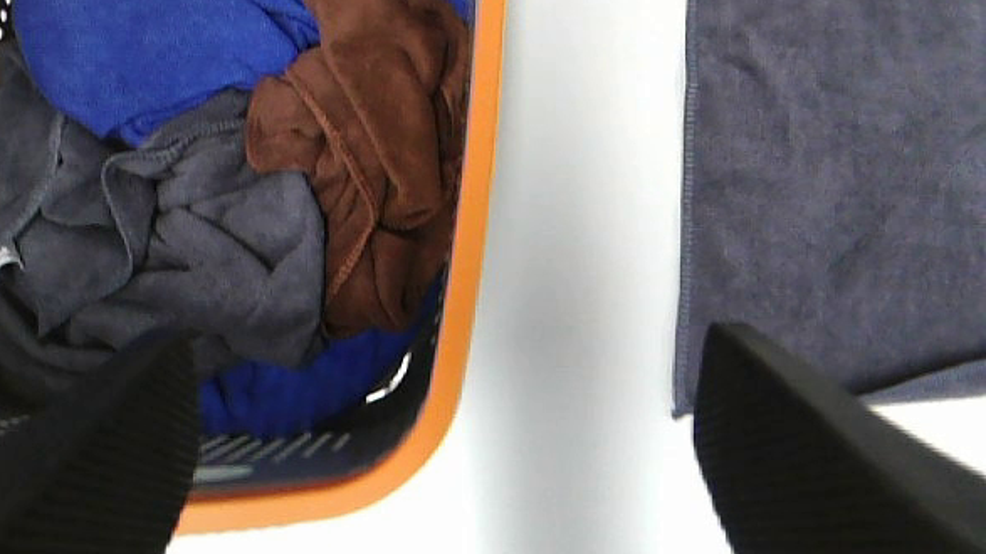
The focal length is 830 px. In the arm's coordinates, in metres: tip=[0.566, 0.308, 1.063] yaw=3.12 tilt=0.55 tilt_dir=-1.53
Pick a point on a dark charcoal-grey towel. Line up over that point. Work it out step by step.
Dark charcoal-grey towel: at (835, 141)
Where the gripper would land: (449, 353)
Error right in the image: about 0.215 m
Error up in the image: about 0.115 m
Image right, in the arm's axes = (cos(yaw), sin(yaw)) = (cos(3.12), sin(3.12)) = (-1.000, 0.022)
Image up, in the arm's axes = (-sin(yaw), cos(yaw)) = (-0.022, -1.000)
Move = error right * image right + error up * image up = 0.215 * (-1.000, 0.022) + 0.115 * (-0.022, -1.000) = (-0.218, -0.110) m
New position = tip + move = (0.566, 0.308) + (-0.218, -0.110) = (0.348, 0.198) m
Distance to move = sqrt((-0.218)^2 + (-0.110)^2) = 0.244 m
Already lined up (within 0.02 m)? 0.244 >= 0.02, so no
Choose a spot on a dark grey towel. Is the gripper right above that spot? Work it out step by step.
Dark grey towel: at (163, 234)
Where the gripper would land: (449, 353)
Error right in the image: about -0.136 m
Error up in the image: about 0.049 m
Image right, in the arm's axes = (cos(yaw), sin(yaw)) = (cos(3.12), sin(3.12)) = (-1.000, 0.022)
Image up, in the arm's axes = (-sin(yaw), cos(yaw)) = (-0.022, -1.000)
Move = error right * image right + error up * image up = -0.136 * (-1.000, 0.022) + 0.049 * (-0.022, -1.000) = (0.135, -0.052) m
New position = tip + move = (0.566, 0.308) + (0.135, -0.052) = (0.701, 0.256) m
Distance to move = sqrt(0.135^2 + (-0.052)^2) = 0.145 m
Lined up (within 0.02 m)? 0.145 >= 0.02, so no
